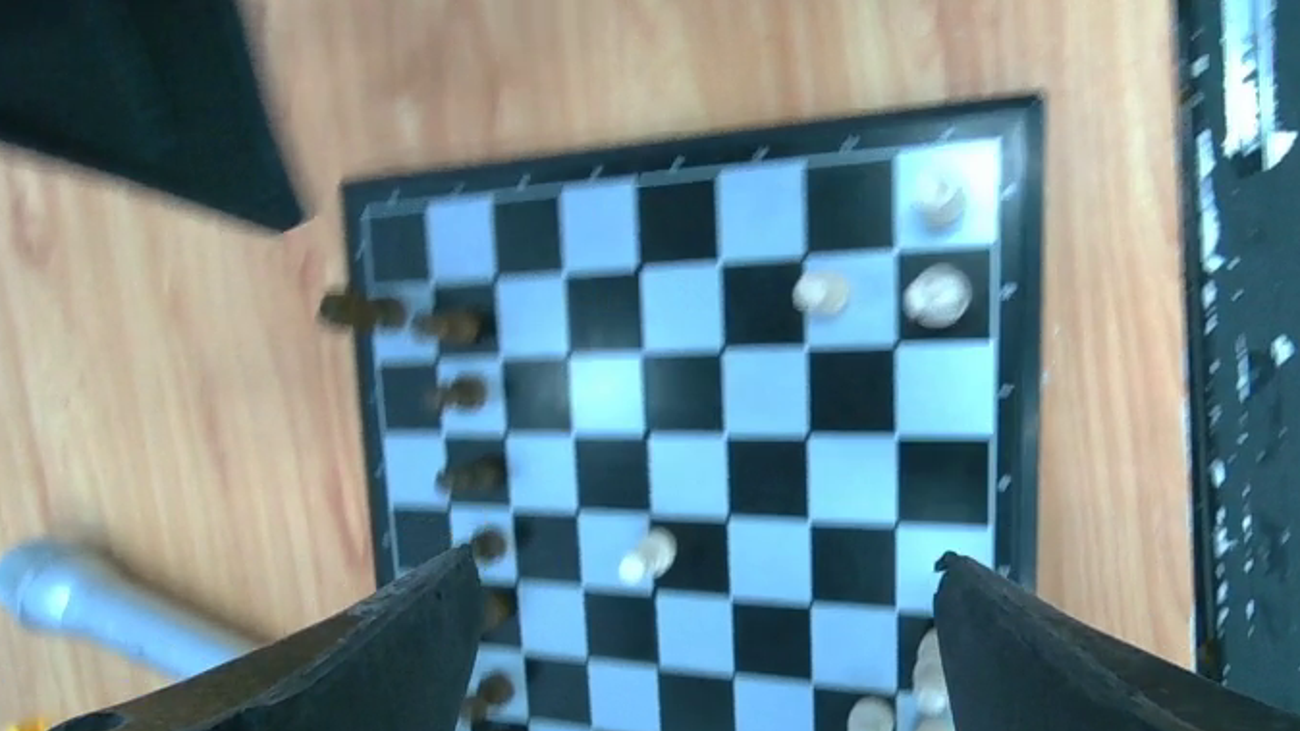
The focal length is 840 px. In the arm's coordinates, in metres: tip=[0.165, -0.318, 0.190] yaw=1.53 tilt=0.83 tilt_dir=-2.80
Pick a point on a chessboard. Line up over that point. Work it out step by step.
Chessboard: pixel (668, 375)
Spot straight below the gripper: (876, 466)
Error right in the image ≈ -0.079 m
Error up in the image ≈ 0.031 m
Image right, in the arm's axes = (cos(yaw), sin(yaw)) = (cos(1.53), sin(1.53)) = (0.041, 0.999)
Image up, in the arm's axes = (-sin(yaw), cos(yaw)) = (-0.999, 0.041)
Move = error right * image right + error up * image up = -0.079 * (0.041, 0.999) + 0.031 * (-0.999, 0.041) = (-0.034, -0.078) m
Target = tip + move = (0.165, -0.318) + (-0.034, -0.078) = (0.131, -0.396) m
Distance to move = sqrt((-0.034)^2 + (-0.078)^2) = 0.085 m
Already lined up (within 0.02 m)? 0.085 >= 0.02, so no
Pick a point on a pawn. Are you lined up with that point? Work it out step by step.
Pawn: pixel (355, 313)
Spot straight below the gripper: (876, 466)
Error right in the image ≈ -0.203 m
Error up in the image ≈ 0.053 m
Image right, in the arm's axes = (cos(yaw), sin(yaw)) = (cos(1.53), sin(1.53)) = (0.041, 0.999)
Image up, in the arm's axes = (-sin(yaw), cos(yaw)) = (-0.999, 0.041)
Move = error right * image right + error up * image up = -0.203 * (0.041, 0.999) + 0.053 * (-0.999, 0.041) = (-0.061, -0.201) m
Target = tip + move = (0.165, -0.318) + (-0.061, -0.201) = (0.104, -0.519) m
Distance to move = sqrt((-0.061)^2 + (-0.201)^2) = 0.210 m
Lined up (within 0.02 m)? 0.210 >= 0.02, so no
